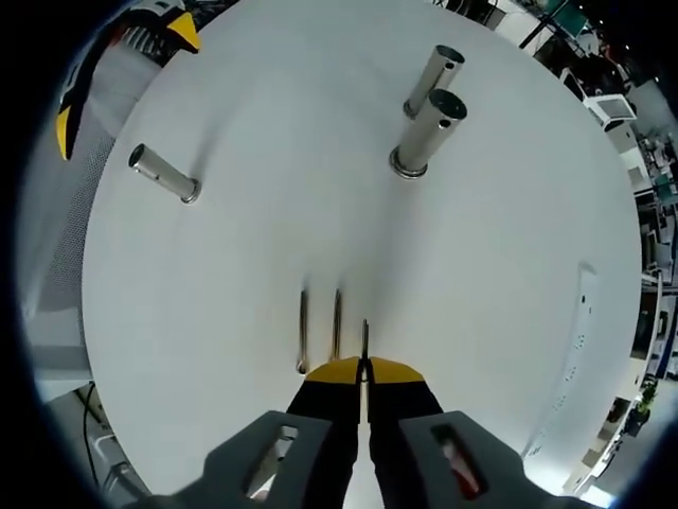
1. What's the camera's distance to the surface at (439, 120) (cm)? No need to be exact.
8 cm.
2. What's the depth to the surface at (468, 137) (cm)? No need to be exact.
15 cm.
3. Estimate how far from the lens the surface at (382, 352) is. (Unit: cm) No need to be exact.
13 cm.
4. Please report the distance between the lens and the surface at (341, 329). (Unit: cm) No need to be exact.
13 cm.
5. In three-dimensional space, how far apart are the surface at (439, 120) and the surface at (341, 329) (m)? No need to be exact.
0.13 m.
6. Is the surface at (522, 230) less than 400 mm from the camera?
Yep.
